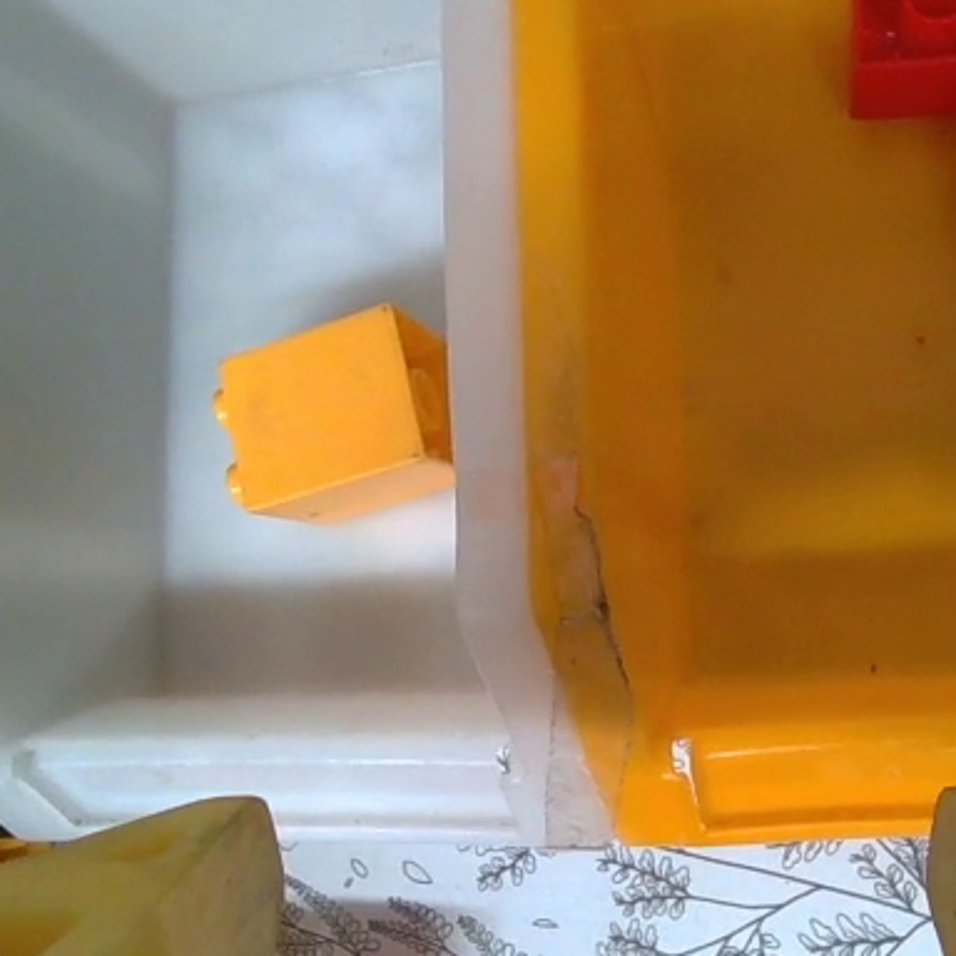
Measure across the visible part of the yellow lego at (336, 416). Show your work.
Real size ≈ 3.9 cm
Opposite edges: (314, 327), (360, 513)
Apparent size = √((360 - 314)² + (513 - 327)²) = 192 px
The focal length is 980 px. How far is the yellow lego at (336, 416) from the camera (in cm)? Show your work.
Distance = focal length · real size / apparent size = 980 · 3.9 / 192 = 19.9 cm
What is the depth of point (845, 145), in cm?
19.9
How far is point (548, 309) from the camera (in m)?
0.13
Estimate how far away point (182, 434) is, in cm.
22.6
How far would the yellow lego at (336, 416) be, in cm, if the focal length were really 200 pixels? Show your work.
Distance = focal length · real size / apparent size = 200 · 3.9 / 192 = 4.1 cm
